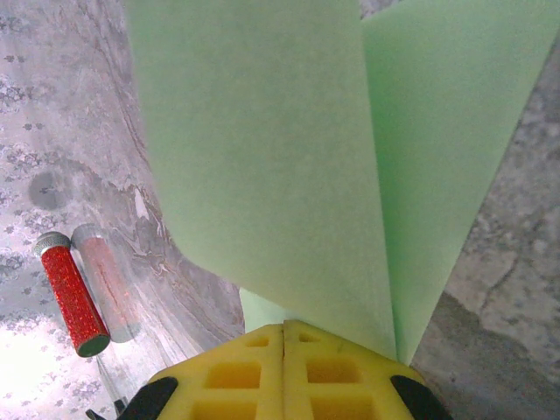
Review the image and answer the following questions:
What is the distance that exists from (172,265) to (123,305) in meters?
0.17

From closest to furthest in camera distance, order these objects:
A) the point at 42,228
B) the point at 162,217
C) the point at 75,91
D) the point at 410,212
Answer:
the point at 410,212, the point at 162,217, the point at 75,91, the point at 42,228

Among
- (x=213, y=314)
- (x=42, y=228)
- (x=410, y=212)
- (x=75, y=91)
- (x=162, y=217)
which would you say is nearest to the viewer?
(x=410, y=212)

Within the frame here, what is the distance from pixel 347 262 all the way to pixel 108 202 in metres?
0.23

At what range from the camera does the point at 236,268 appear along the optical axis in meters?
0.10

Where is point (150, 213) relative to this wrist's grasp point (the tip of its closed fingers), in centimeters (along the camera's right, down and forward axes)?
(-7.0, -3.4, 8.5)

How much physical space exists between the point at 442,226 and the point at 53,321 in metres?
0.77

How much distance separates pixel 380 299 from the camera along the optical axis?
6.7cm

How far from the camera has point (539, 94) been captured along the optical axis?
0.137 ft

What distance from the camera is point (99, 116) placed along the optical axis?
0.716ft

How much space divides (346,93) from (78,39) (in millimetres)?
230

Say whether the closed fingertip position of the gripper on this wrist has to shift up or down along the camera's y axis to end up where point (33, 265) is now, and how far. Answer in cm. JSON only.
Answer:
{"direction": "down", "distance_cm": 6.6}

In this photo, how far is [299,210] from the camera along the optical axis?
0.07m

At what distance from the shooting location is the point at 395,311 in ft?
0.22

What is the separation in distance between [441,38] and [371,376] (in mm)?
58

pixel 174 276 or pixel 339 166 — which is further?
pixel 174 276

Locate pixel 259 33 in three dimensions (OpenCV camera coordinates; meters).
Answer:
(-0.004, -0.035, 0.068)

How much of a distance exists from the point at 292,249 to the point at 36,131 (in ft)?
2.35

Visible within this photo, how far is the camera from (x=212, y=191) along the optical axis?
95 mm

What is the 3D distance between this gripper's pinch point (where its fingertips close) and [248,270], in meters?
0.02

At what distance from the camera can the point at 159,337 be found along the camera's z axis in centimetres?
22.4

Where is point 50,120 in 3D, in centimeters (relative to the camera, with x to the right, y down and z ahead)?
(-29.4, -11.5, 43.0)

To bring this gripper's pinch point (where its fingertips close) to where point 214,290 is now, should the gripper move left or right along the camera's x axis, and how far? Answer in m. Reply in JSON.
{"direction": "left", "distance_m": 0.027}

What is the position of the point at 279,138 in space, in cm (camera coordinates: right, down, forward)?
(0.0, -1.5, 7.1)

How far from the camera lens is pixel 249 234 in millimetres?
87

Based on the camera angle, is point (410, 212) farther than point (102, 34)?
No

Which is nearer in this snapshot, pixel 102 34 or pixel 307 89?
pixel 307 89
